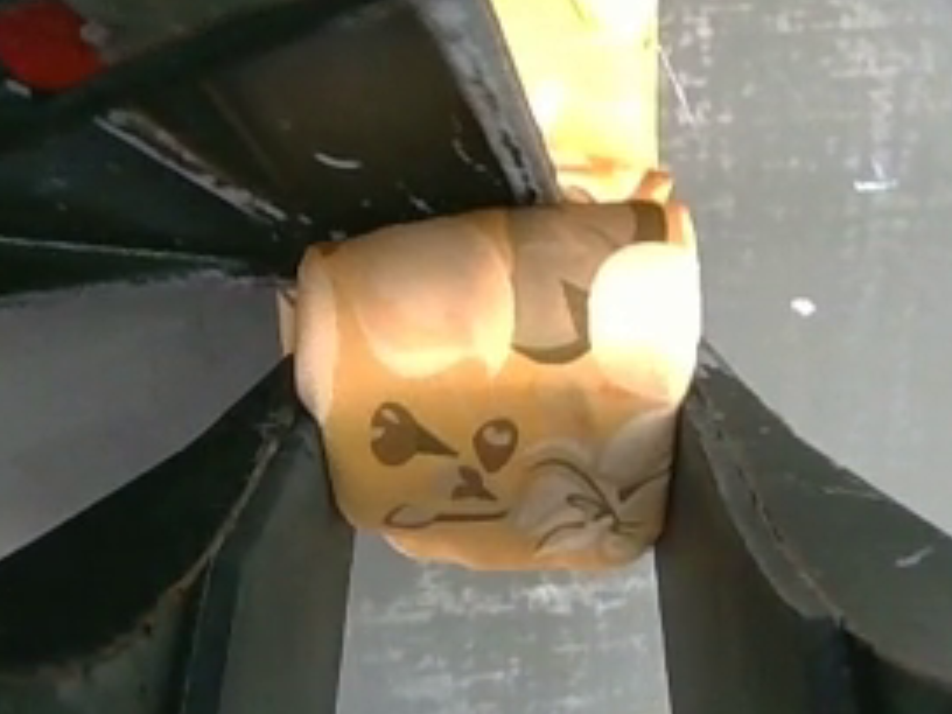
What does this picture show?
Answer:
A close-up of dark gripper fingers around a rolled orange-tan item with brown cartoon-like markings, above a worn grey surface.
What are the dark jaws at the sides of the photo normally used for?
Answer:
Gripping and holding objects.
In this picture, how far from the camera is the small tight roll at (502, 379)? Report lengths in inches. No need to be exact. Spell it out.
Answer:
five inches
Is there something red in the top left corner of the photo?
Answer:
Yes, there is.
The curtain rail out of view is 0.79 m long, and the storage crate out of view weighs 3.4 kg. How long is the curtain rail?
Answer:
The curtain rail is 0.79 m long.
